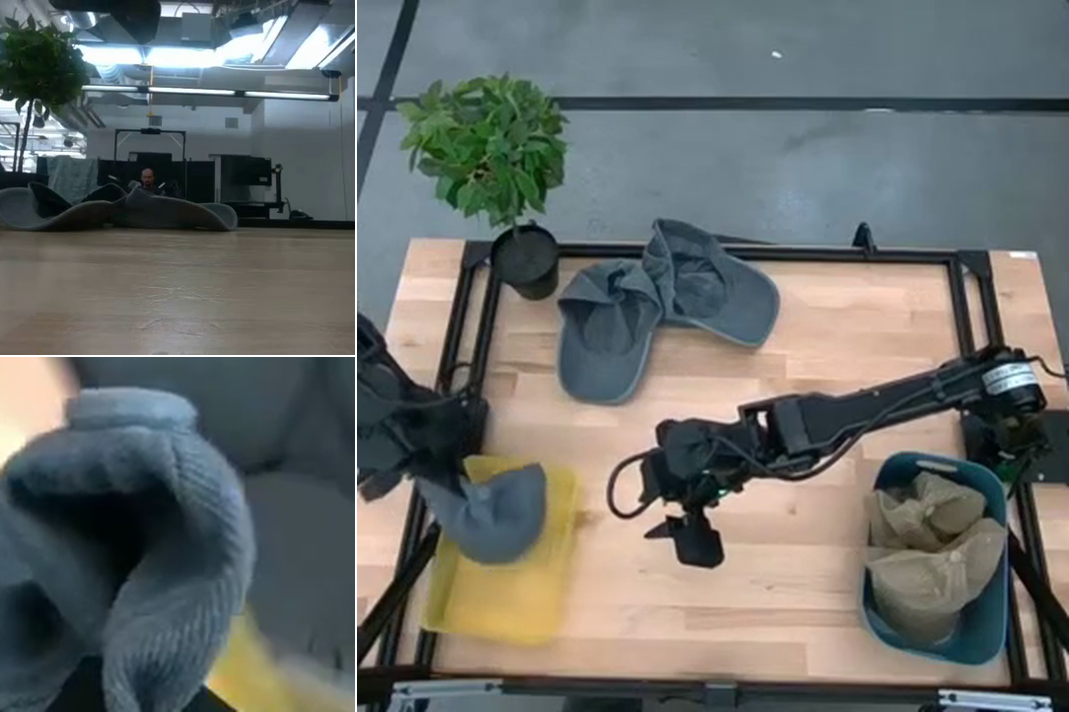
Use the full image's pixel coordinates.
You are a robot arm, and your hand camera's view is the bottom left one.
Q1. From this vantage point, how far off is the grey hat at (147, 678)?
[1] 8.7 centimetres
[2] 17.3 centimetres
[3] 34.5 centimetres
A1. 1

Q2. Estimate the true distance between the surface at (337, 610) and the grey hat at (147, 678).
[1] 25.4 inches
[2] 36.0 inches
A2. 1

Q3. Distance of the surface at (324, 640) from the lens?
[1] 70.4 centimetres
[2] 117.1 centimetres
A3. 1

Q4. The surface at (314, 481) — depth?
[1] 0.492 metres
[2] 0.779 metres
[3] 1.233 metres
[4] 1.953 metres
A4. 2

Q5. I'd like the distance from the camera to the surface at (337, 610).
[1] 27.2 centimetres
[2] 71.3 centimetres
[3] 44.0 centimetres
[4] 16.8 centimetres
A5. 2

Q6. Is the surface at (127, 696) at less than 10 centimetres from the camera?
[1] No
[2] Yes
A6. 2

